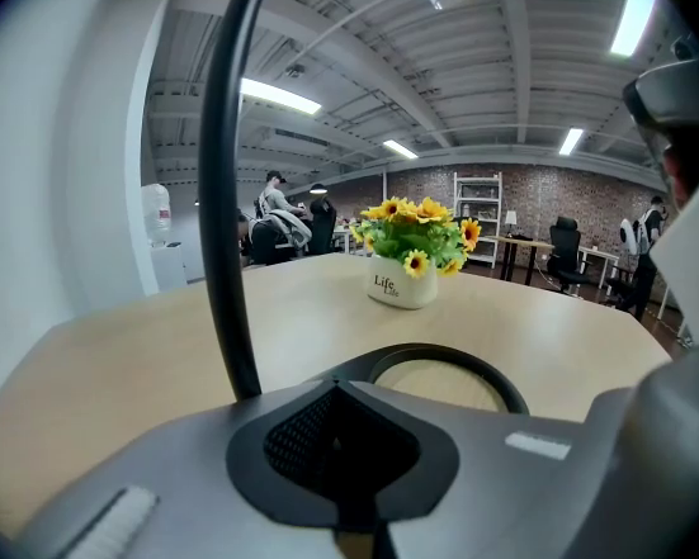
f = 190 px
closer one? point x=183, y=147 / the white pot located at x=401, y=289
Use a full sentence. Between point x=183, y=147 and the white pot located at x=401, y=289, the one more in the foreground is the white pot located at x=401, y=289.
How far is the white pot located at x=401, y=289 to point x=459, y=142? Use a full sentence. A straight line from the white pot located at x=401, y=289 to point x=459, y=142 would be 5.29 m long.
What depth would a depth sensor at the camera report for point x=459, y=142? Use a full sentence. Along the camera's viewing axis, point x=459, y=142 is 3.63 m out.
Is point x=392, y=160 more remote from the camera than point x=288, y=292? yes
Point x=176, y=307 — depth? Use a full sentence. Point x=176, y=307 lies at roughly 0.28 m from the camera.
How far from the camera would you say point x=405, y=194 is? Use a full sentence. Seen from the camera, point x=405, y=194 lies at a depth of 4.64 m.
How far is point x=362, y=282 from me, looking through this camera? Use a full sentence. Point x=362, y=282 is at a depth of 0.42 m.
